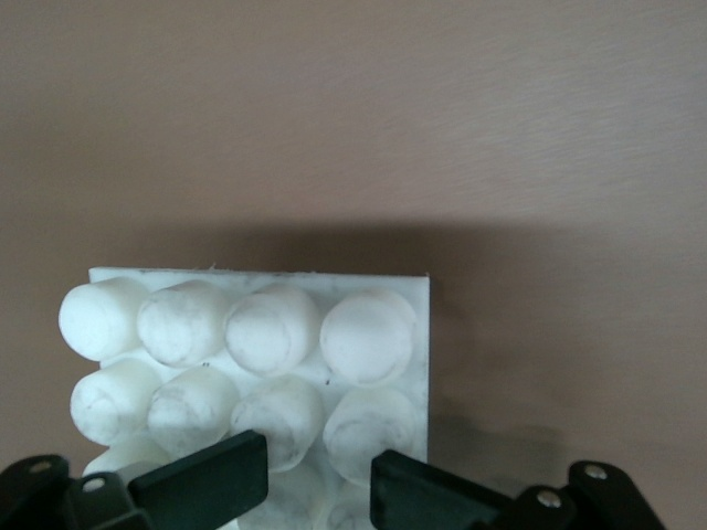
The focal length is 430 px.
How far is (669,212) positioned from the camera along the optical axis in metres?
0.121

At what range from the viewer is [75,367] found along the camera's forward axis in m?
0.191

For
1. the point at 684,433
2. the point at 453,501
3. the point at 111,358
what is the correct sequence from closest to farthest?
the point at 453,501 → the point at 684,433 → the point at 111,358

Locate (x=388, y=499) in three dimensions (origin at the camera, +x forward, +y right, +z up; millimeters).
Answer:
(109, 8, -60)

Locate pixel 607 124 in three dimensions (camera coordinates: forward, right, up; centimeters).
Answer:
(12.1, 7.2, 4.1)

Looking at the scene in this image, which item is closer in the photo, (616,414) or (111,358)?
(616,414)

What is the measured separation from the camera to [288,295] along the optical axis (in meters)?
0.139

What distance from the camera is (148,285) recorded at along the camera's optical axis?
0.518ft

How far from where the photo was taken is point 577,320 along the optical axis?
0.428ft

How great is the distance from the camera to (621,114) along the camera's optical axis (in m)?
0.120

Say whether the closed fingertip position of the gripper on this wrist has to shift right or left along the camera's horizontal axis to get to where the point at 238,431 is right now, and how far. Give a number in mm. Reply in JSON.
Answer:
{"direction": "left", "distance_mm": 27}

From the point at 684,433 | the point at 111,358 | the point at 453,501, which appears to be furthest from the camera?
the point at 111,358

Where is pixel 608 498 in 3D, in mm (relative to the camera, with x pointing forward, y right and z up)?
(95, 56, -52)

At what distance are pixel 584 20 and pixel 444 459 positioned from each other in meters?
0.147

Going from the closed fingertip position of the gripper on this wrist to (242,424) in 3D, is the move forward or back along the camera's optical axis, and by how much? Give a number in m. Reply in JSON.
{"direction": "back", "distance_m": 0.026}

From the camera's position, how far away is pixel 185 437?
0.456 feet

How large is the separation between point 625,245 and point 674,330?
0.095ft

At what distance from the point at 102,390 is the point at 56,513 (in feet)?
0.190

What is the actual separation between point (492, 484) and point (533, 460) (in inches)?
1.98

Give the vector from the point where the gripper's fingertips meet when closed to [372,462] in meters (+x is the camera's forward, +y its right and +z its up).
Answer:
(-0.046, 0.015, 0.006)

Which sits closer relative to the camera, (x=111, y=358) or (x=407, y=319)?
(x=407, y=319)

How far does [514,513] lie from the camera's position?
94 mm

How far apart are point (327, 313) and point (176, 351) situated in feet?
0.171

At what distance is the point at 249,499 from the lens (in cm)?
12.5

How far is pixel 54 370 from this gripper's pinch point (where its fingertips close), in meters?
0.131

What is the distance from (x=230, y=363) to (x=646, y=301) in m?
0.135
